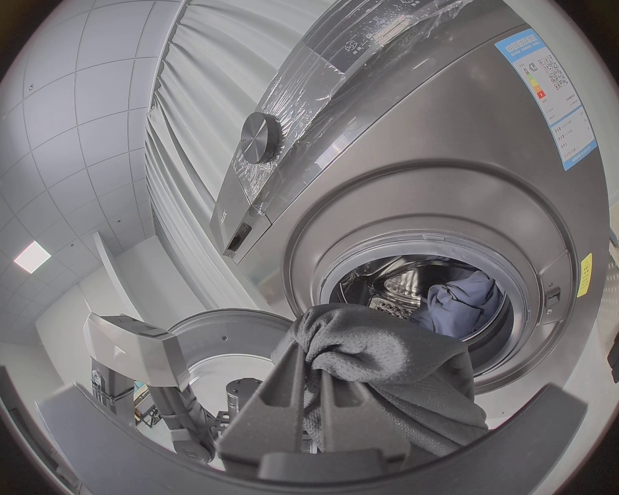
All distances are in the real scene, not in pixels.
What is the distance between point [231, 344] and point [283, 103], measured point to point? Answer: 38.1 cm
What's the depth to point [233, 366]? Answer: 27.5 cm
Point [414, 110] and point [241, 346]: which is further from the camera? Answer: Point [241, 346]
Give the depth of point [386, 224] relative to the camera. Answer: 17.2 cm
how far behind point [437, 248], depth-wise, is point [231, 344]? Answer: 13.8 cm
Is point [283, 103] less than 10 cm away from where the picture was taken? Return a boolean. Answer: False
